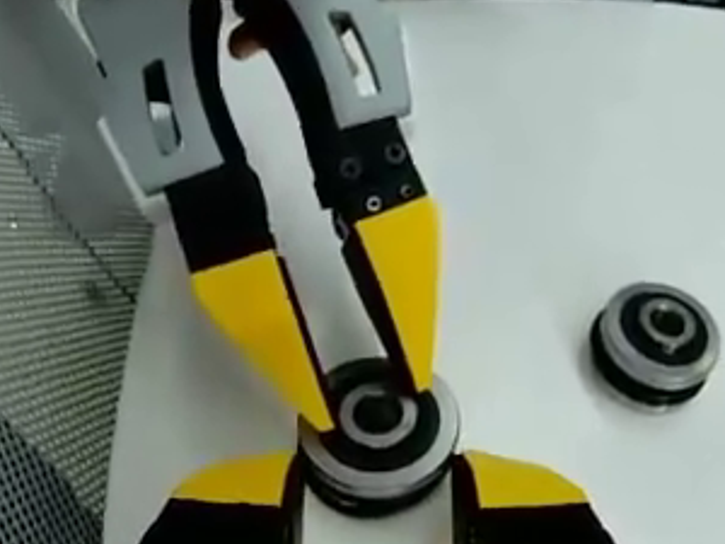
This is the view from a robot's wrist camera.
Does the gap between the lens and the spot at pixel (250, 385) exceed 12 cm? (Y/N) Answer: Y.
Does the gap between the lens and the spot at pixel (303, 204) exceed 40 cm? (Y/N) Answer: N.
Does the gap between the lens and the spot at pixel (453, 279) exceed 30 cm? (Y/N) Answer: N.
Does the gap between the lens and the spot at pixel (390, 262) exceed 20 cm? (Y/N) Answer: N.
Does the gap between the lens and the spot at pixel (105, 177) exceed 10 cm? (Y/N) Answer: Y.
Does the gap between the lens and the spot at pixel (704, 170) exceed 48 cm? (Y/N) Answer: N.
